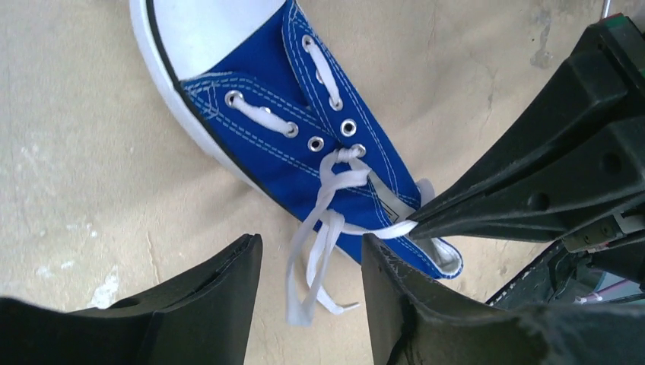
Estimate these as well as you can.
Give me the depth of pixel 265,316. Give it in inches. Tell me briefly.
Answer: Pixel 265,316 sits about 9.7 inches away.
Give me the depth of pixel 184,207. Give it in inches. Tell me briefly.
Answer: Pixel 184,207 sits about 7.9 inches away.
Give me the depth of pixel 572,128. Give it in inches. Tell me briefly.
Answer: Pixel 572,128 sits about 4.7 inches away.
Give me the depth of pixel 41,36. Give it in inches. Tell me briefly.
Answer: Pixel 41,36 sits about 6.0 inches away.
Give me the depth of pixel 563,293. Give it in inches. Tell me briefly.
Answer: Pixel 563,293 sits about 17.8 inches away.
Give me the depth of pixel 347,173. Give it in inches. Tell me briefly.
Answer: Pixel 347,173 sits about 7.3 inches away.
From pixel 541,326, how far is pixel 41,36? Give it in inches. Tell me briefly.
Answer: The distance is about 8.4 inches.
